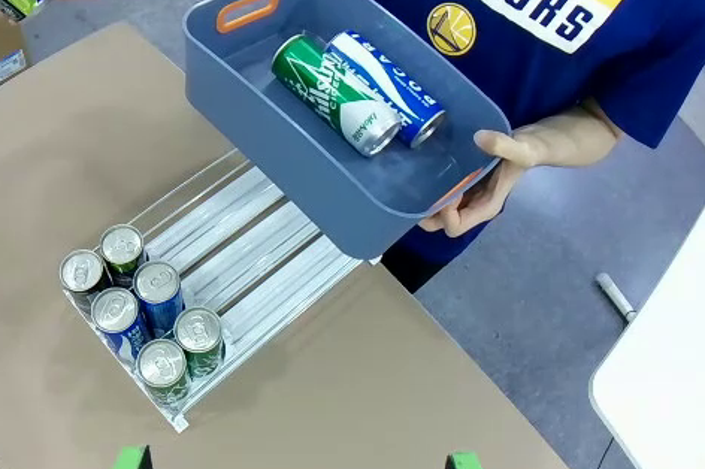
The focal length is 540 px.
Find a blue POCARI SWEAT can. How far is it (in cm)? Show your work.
Pixel: (115, 314)
Opposite edges: (105, 335), (138, 312)
Size in the image = sqrt((138 - 105)^2 + (335 - 312)^2) = 40 px
Physical size: about 4.4 cm
Distance = focal length * physical size / size in the image = 540 * 4.4 / 40 = 59.4 cm
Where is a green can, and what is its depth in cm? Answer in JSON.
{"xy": [330, 90], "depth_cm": 47.2}
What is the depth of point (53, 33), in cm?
194.8
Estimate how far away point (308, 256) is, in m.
0.756
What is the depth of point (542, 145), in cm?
48.6
